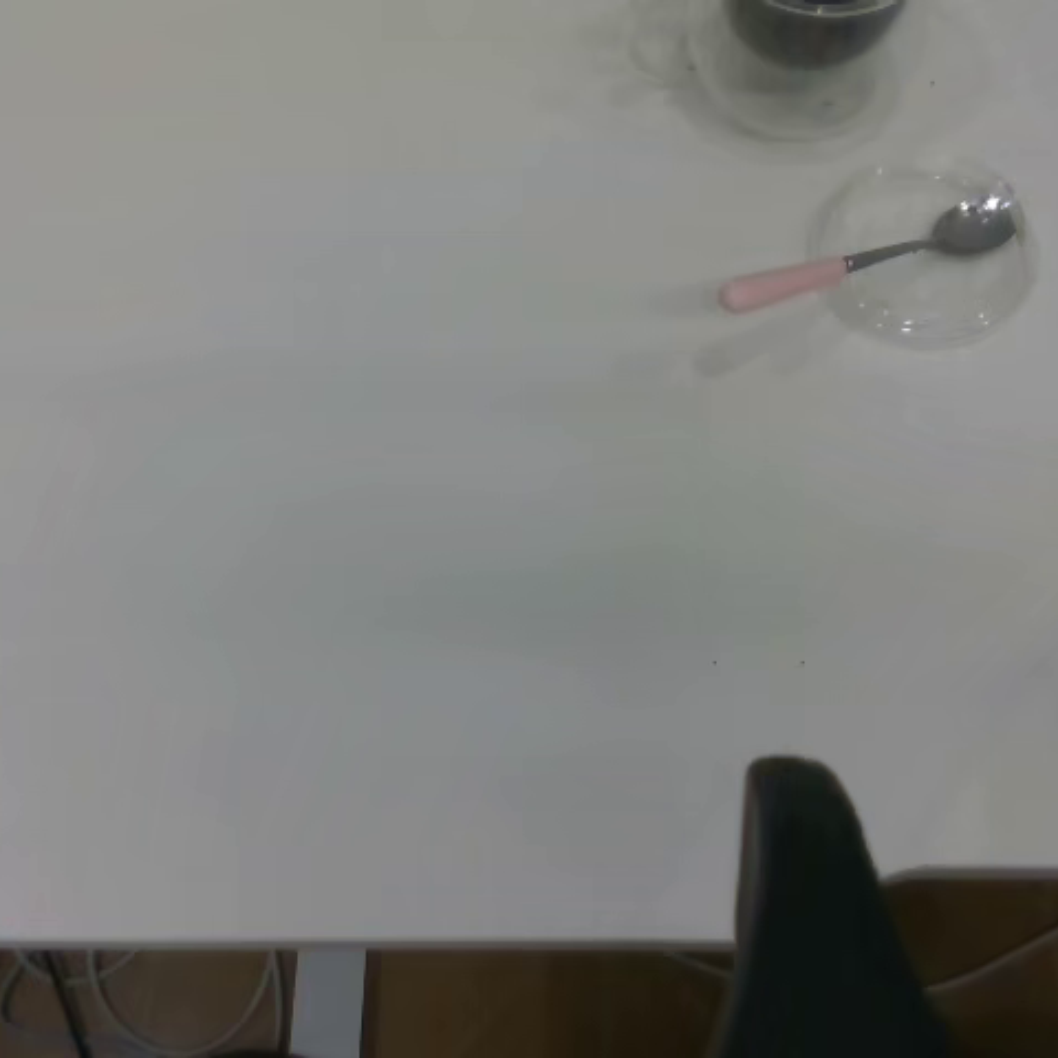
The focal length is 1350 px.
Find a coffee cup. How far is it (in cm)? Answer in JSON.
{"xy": [812, 36], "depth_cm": 52.8}
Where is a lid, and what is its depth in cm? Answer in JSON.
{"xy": [920, 265], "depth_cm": 55.6}
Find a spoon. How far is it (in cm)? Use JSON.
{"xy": [862, 261], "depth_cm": 55.5}
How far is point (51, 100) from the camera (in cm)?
60.2
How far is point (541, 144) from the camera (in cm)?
58.9
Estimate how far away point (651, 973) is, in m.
1.09
